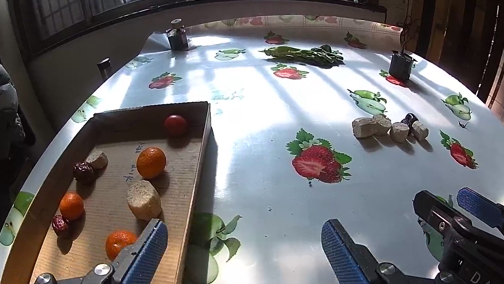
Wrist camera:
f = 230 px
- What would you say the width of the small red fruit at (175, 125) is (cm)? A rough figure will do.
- I'd estimate 3 centimeters.
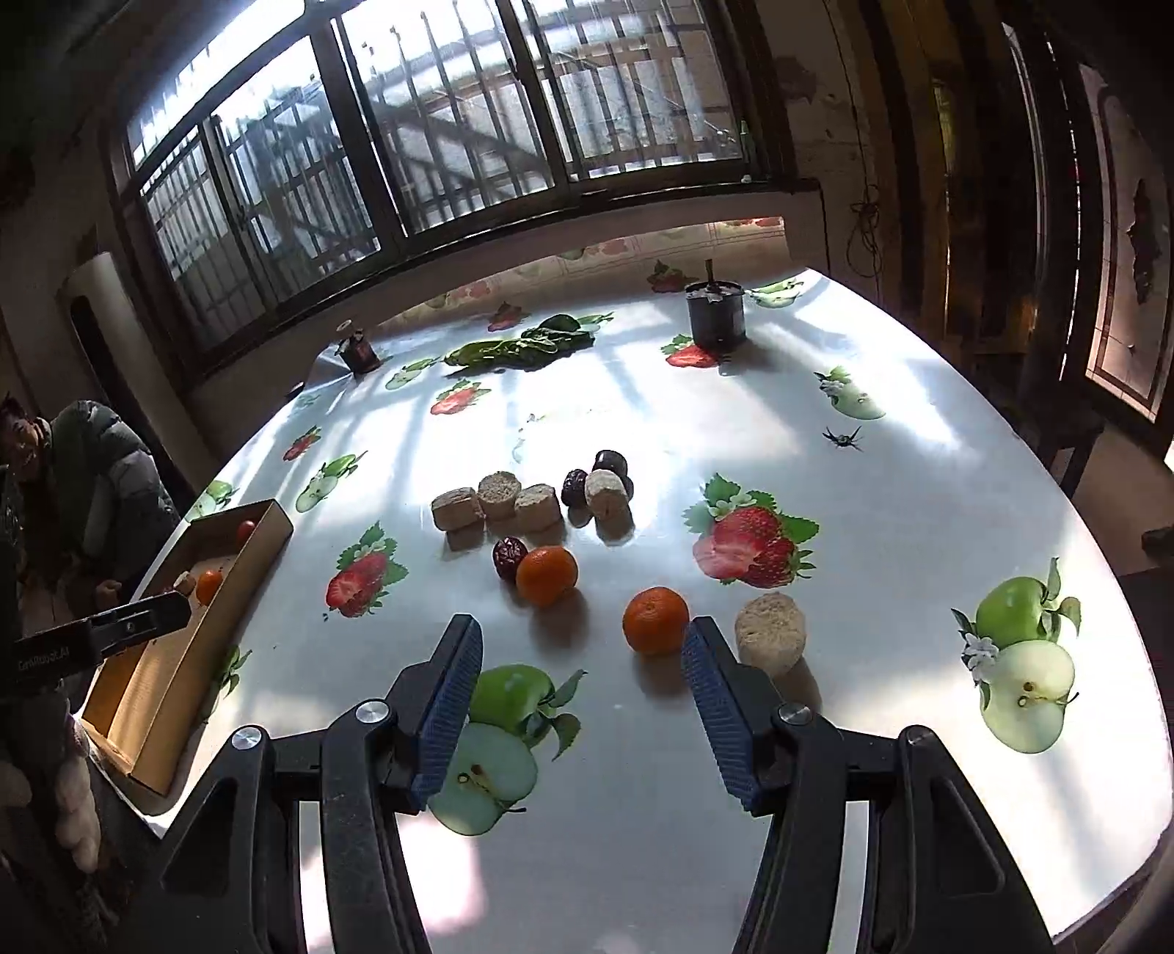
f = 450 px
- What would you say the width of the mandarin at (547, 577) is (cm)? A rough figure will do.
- I'd estimate 4 centimeters.
